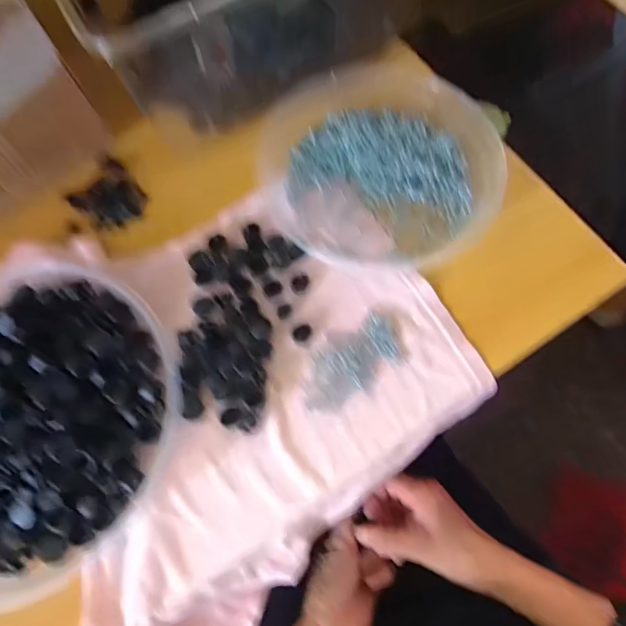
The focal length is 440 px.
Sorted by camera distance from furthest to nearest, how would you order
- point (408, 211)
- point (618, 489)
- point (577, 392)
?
point (577, 392)
point (618, 489)
point (408, 211)

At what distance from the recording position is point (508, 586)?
346mm

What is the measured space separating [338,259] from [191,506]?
0.734 ft

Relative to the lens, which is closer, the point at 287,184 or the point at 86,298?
the point at 86,298

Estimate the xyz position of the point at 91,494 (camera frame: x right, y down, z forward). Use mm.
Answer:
(-155, 127, 310)

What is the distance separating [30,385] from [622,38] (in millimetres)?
953

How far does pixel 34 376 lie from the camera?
1.039 feet

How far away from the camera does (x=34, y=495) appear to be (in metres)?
0.303

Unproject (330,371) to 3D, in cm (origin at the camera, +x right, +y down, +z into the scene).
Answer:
(1.3, 4.6, 34.9)

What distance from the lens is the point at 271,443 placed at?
33.3cm

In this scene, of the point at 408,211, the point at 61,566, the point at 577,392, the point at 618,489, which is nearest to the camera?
the point at 61,566

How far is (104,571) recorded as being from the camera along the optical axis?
30.7cm

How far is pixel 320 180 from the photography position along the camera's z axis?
398mm

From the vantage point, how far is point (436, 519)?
14.90 inches

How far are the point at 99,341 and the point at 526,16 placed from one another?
2.997 ft

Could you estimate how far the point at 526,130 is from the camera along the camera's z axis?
0.915 metres

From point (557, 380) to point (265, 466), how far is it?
2.548ft

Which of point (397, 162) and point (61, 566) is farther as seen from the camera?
point (397, 162)

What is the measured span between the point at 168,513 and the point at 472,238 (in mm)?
323

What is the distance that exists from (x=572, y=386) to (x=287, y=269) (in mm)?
762

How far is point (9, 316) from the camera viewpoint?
0.338 m

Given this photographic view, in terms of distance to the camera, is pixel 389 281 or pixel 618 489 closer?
pixel 389 281

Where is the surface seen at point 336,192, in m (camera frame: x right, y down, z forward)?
(0.021, -0.108, 0.398)
